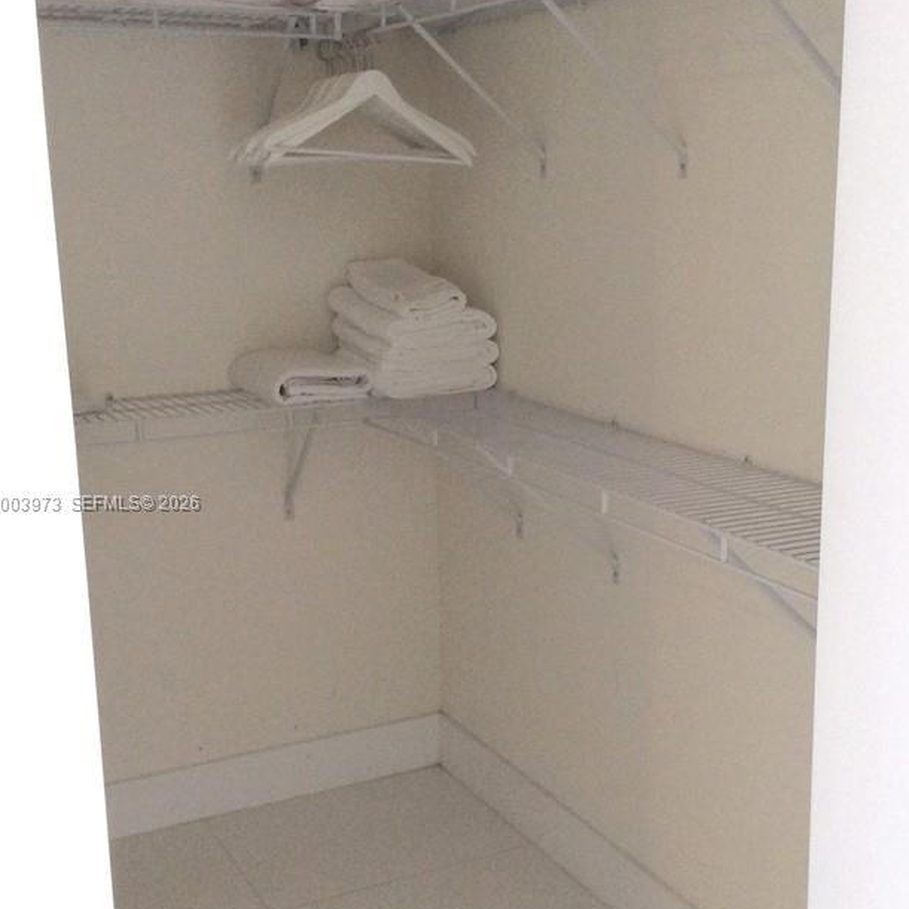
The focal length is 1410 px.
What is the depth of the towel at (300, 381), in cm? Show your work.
Edge pixels: (228, 378), (370, 378)
True size ≈ 31.0 cm
Apparent size = 370 − 228 = 142 px
Distance from the camera = focal length × true size / apparent size = 1410 × 31.0 / 142 = 307.8 cm
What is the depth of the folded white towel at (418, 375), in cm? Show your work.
Edge pixels: (337, 352), (498, 355)
True size ≈ 36.2 cm
Apparent size = √((498 − 337)² + (355 − 352)²) = 161 px
Distance from the camera = focal length × true size / apparent size = 1410 × 36.2 / 161 = 317.0 cm
